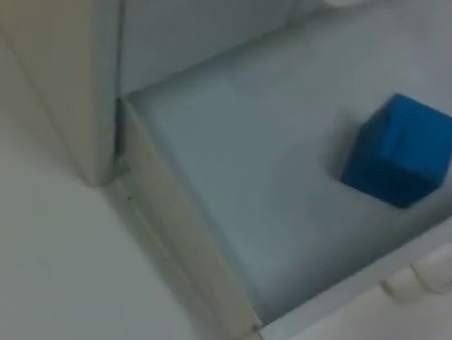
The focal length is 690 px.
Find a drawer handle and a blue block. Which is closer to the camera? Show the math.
Drawer handle: at (334, 2), depth ≈ 40.2 cm
Blue block: at (401, 154), depth ≈ 44.3 cm
Depths: 40.2 < 44.3
Answer: drawer handle
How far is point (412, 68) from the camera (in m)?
0.547
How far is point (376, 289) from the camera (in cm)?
46.9
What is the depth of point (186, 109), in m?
0.522
